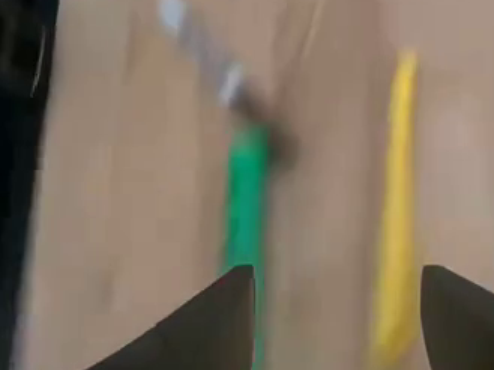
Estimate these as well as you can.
To be in line with the yellow marker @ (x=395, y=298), the fingertips should slide 0.030 metres to the right.
Only counting the approach direction, the yellow marker is forward of the fingertip plane by 0.078 metres.
